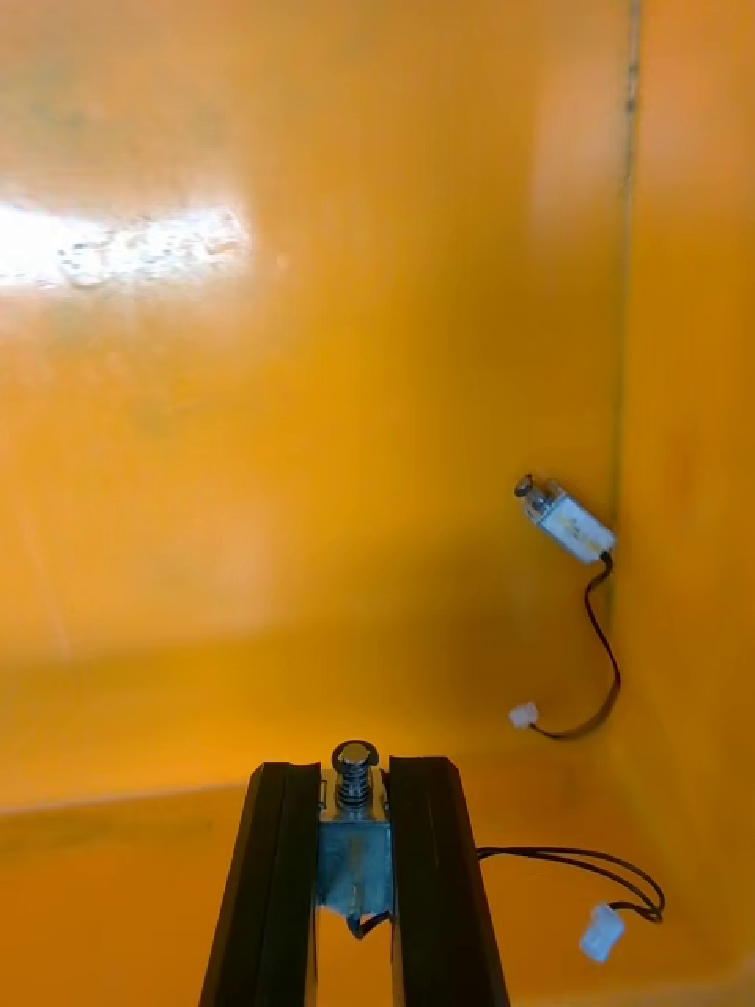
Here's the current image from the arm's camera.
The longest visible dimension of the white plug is 1.3 centimetres.
